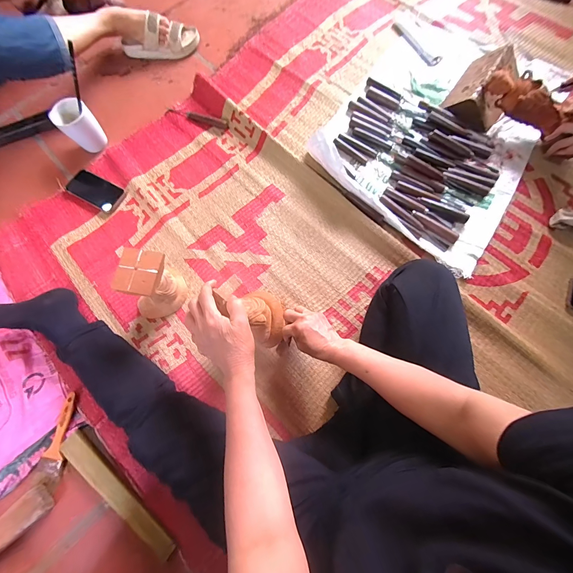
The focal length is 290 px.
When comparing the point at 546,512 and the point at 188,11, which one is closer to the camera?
the point at 546,512

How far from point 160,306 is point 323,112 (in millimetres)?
635

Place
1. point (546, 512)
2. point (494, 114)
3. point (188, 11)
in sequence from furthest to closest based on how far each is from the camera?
point (188, 11) > point (494, 114) > point (546, 512)

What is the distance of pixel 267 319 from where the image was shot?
0.54 meters

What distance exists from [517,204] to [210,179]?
0.73 meters

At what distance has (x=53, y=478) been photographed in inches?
21.09

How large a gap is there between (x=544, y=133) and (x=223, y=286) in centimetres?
81.1

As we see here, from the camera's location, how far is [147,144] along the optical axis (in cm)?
76.0

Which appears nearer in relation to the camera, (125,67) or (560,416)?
(560,416)

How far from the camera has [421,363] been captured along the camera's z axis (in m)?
0.45

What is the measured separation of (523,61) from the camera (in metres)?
0.75

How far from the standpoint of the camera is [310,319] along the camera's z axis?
0.52 metres

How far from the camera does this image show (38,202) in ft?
2.35

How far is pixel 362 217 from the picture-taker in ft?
2.15

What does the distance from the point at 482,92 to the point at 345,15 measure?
0.47m

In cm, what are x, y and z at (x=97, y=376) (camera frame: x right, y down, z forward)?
(-33.9, 16.1, 51.6)

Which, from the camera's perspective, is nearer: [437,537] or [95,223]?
[437,537]

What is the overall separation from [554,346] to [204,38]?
1184 mm

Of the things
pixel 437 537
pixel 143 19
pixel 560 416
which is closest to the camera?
pixel 437 537

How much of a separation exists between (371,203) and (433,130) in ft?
0.86

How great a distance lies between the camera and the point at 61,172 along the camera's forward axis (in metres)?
0.74

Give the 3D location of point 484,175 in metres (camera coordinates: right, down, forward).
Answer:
(0.464, -0.260, 0.676)

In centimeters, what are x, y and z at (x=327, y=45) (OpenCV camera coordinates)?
(11.6, -69.0, 82.4)
